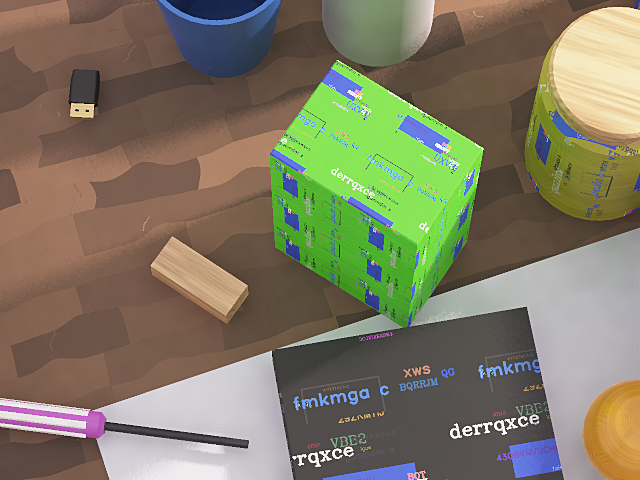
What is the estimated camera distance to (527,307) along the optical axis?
4.544 feet

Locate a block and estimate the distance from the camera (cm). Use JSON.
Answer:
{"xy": [199, 280], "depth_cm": 137.3}

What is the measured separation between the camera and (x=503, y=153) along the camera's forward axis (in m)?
1.418

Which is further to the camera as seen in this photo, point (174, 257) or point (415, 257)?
point (174, 257)

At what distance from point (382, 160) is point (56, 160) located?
10.08 inches

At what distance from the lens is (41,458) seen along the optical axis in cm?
135.7

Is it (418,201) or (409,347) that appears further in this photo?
(409,347)

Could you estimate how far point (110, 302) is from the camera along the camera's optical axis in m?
1.387

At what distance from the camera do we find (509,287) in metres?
1.389

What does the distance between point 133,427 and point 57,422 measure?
0.044m

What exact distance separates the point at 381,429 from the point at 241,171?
187 millimetres

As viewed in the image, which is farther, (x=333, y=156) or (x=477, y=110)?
(x=477, y=110)

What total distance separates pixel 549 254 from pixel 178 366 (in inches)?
9.07

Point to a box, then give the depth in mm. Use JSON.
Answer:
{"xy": [373, 193], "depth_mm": 1242}

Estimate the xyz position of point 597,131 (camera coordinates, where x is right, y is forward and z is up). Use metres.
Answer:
(0.151, 1.280, 0.059)

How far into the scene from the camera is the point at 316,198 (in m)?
1.267

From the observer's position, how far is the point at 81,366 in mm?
1375

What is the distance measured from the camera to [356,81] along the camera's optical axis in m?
1.263

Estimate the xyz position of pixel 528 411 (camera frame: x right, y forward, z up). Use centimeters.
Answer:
(11.9, 134.1, -9.8)
